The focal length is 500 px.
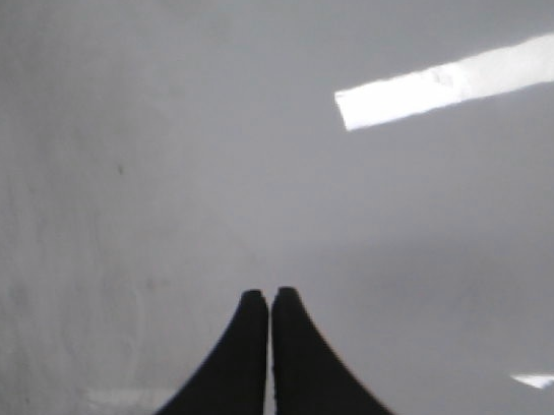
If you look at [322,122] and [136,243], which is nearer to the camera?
[322,122]

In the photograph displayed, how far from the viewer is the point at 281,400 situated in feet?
0.274

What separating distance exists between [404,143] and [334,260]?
0.068 m

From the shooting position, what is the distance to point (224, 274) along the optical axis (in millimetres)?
270

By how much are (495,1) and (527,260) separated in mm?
128

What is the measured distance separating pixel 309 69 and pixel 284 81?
0.016 metres

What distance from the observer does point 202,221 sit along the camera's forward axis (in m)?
0.282

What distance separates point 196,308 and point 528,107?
193 mm

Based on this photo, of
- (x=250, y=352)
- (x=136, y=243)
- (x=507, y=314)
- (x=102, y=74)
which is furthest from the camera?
(x=102, y=74)

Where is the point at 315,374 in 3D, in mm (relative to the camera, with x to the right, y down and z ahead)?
(6, 26, 80)

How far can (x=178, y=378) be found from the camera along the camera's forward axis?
266 mm

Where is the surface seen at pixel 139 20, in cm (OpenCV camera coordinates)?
(-9.3, -12.6, 33.3)

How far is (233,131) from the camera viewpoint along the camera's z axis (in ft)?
0.942

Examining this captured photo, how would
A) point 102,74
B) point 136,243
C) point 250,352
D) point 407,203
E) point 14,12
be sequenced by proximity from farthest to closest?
point 14,12 > point 102,74 > point 136,243 > point 407,203 > point 250,352

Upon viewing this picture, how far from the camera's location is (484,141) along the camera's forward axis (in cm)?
23.6

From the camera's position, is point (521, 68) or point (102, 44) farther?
point (102, 44)

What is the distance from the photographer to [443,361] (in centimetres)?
22.3

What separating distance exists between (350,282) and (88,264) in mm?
161

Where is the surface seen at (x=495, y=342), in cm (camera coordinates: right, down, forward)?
(9.3, 5.7, 21.7)

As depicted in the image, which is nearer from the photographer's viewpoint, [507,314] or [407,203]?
[507,314]

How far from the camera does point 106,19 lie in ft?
1.128

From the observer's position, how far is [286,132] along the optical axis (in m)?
0.275

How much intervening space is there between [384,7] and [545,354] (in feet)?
0.609
